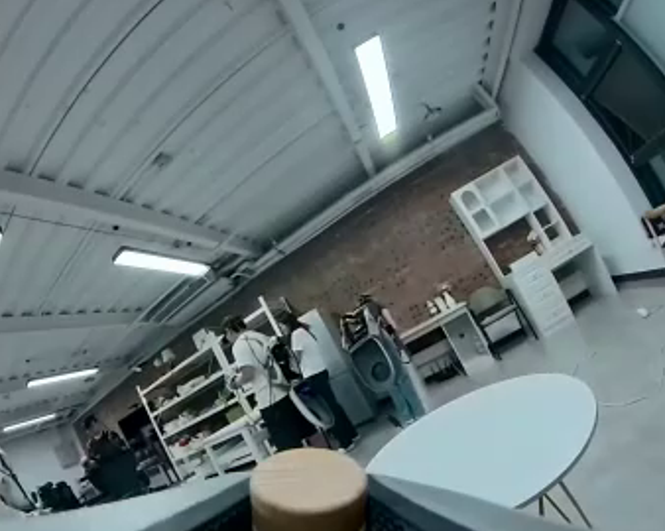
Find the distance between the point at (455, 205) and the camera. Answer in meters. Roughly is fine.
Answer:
3.7 metres.
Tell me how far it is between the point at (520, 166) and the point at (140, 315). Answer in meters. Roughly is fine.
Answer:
5.5 metres.
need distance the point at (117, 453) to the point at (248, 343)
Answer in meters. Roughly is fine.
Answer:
1.9 metres.
